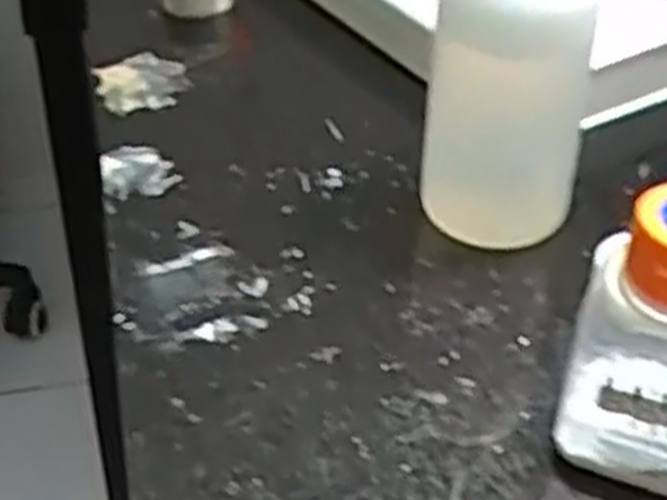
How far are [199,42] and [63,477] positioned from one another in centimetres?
97.5

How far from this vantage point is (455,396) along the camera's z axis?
30.2 cm

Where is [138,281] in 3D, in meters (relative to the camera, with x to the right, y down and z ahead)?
(-0.061, 0.010, 0.337)

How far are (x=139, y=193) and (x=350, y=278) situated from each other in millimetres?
87

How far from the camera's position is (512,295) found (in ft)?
1.102

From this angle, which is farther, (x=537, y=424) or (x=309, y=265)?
(x=309, y=265)

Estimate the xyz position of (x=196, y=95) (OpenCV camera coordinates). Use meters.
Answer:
(-0.054, -0.062, 0.430)

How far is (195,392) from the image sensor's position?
0.299 m

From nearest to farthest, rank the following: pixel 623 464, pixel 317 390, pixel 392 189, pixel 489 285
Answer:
pixel 623 464, pixel 317 390, pixel 489 285, pixel 392 189

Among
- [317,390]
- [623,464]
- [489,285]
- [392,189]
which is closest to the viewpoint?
[623,464]

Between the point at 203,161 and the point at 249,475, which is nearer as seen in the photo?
the point at 249,475

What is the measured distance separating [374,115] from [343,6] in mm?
174

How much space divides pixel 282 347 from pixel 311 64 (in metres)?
0.182

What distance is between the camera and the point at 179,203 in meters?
0.370

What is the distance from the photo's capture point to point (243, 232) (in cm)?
35.5

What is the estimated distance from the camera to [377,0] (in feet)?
1.900

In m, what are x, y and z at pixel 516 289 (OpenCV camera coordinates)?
(0.056, 0.012, 0.337)

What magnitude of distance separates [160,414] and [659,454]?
0.422 ft

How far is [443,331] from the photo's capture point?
32.2 centimetres

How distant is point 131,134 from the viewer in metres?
0.407

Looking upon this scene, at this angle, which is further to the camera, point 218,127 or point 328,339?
point 218,127

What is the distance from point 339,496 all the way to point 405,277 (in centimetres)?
8.9

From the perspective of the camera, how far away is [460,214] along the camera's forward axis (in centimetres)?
35.3
